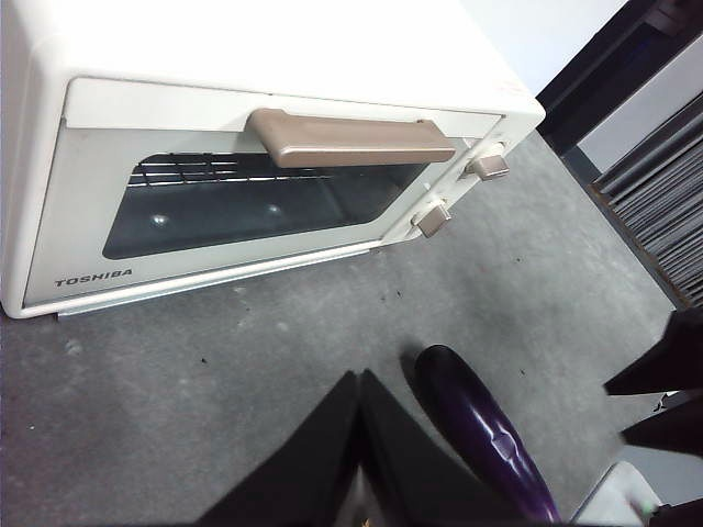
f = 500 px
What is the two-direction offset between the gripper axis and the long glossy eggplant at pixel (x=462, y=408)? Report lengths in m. You'd move 0.08 m right and 0.19 m down.
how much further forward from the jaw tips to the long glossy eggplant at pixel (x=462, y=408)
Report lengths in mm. Still 241 mm.
